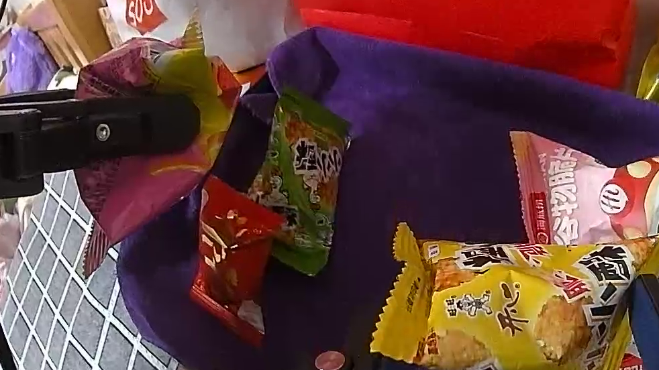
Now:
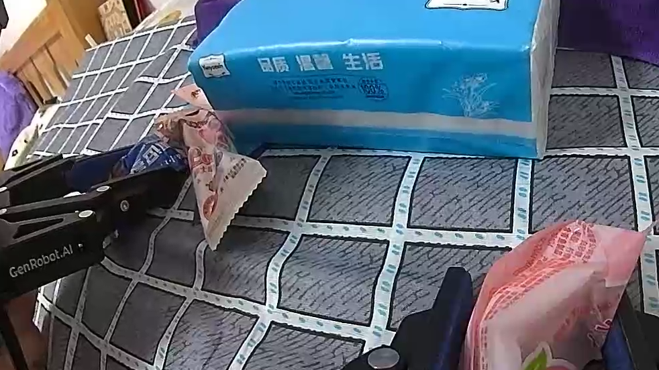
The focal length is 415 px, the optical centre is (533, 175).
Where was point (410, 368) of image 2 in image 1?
on the gripper
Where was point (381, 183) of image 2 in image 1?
out of view
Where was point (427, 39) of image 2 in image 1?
out of view
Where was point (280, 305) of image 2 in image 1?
out of view
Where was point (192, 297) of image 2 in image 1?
out of view
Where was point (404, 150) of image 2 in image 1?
out of view
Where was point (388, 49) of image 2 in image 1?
out of view
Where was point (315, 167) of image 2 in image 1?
out of view
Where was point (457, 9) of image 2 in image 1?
out of view
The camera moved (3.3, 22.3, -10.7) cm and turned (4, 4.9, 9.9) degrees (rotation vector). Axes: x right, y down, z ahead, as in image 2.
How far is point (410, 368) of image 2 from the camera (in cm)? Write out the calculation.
Match in image 1: it moves with the camera, so can't triangulate
Depth ≈ 7.4 cm
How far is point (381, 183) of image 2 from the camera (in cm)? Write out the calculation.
Match in image 1: out of view, so can't triangulate
Depth ≈ 15.1 cm
